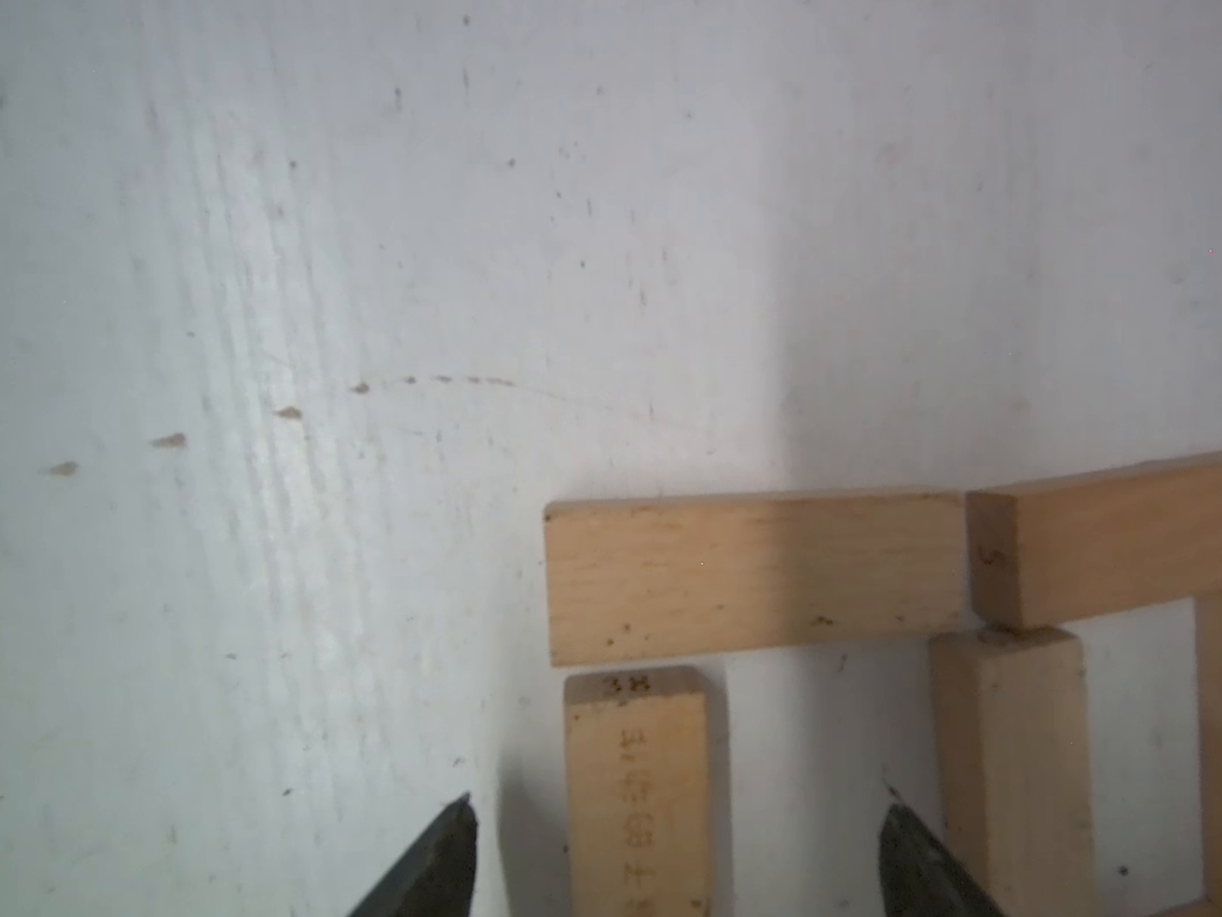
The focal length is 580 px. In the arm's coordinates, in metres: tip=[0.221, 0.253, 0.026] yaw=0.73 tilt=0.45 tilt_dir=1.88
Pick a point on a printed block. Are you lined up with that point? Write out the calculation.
Printed block: pixel (637, 847)
Where the gripper would land: (662, 821)
Error right in the image: about -0.005 m
Error up in the image: about -0.004 m
Image right, in the arm's axes = (cos(yaw), sin(yaw)) = (cos(0.73), sin(0.73)) = (0.745, 0.667)
Image up, in the arm's axes = (-sin(yaw), cos(yaw)) = (-0.667, 0.745)
Move = error right * image right + error up * image up = -0.005 * (0.745, 0.667) + (-0.004) * (-0.667, 0.745) = (-0.001, -0.006) m
Goal = tip + move = (0.221, 0.253) + (-0.001, -0.006) = (0.220, 0.247) m
Length of the move = sqrt((-0.001)^2 + (-0.006)^2) = 0.006 m
Lined up (within 0.02 m)? 0.006 < 0.02, so yes
